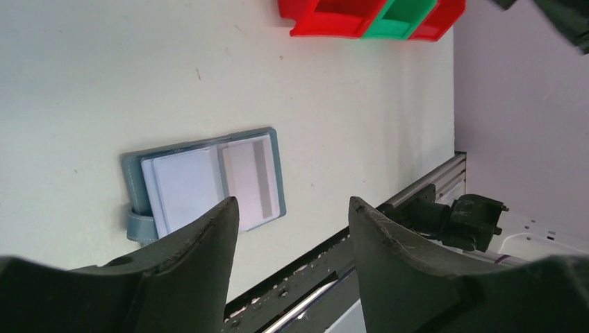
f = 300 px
> In terms of distance to the camera, which is greater: the spot at column 194, row 122 or the spot at column 452, row 263?
spot at column 194, row 122
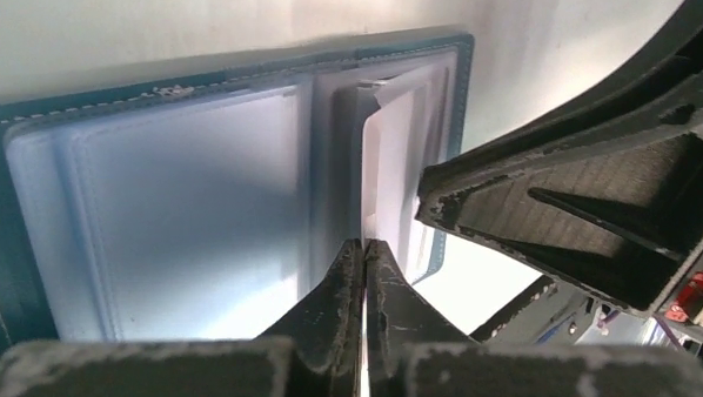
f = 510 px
> In terms of distance to the camera, which is greater: the spot at column 84, row 288 or the spot at column 548, row 227?
spot at column 548, row 227
